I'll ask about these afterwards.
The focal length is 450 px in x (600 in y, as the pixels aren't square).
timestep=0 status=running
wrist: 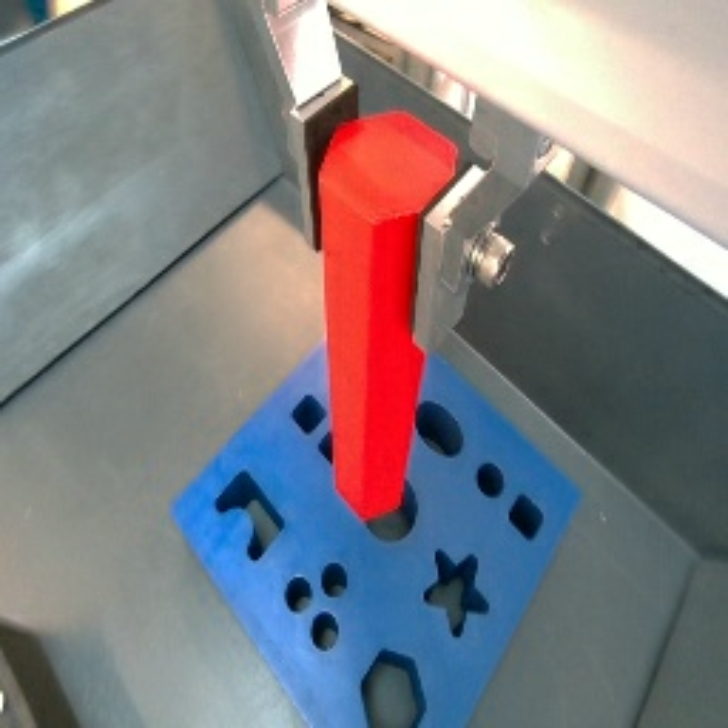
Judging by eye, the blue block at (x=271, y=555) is 32 centimetres from the camera.
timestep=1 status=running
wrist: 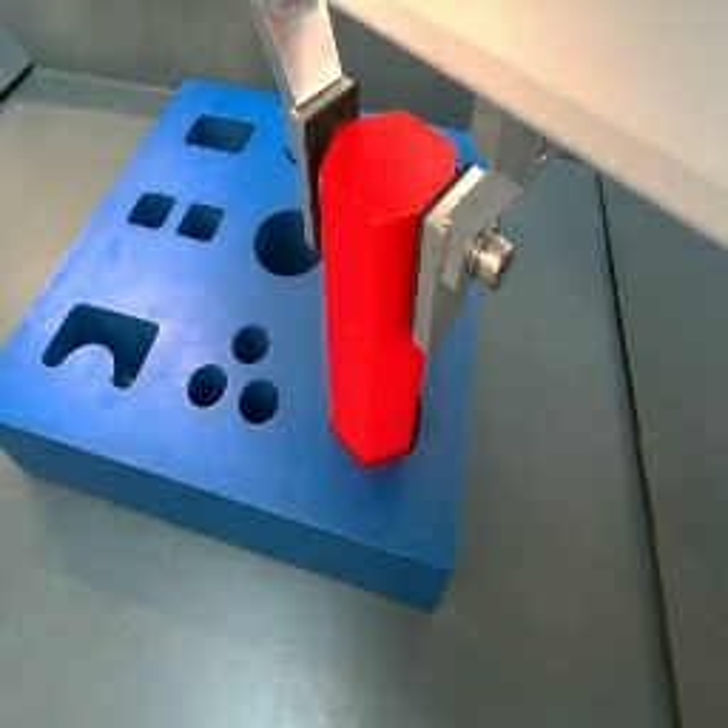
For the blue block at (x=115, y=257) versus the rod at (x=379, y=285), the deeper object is the blue block.
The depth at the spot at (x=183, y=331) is 22 centimetres.
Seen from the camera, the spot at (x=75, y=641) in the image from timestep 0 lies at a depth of 34 centimetres.
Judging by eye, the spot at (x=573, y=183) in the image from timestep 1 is 36 centimetres from the camera.
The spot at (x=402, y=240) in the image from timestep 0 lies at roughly 11 centimetres from the camera.
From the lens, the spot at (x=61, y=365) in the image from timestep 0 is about 44 centimetres away.
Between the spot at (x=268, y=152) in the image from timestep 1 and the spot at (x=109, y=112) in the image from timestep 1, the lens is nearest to the spot at (x=268, y=152) in the image from timestep 1.
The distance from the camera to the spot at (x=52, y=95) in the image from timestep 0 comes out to 40 centimetres.
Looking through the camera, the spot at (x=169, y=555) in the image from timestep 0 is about 37 centimetres away.
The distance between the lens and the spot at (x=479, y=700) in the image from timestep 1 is 19 centimetres.
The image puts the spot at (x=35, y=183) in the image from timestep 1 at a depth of 35 centimetres.
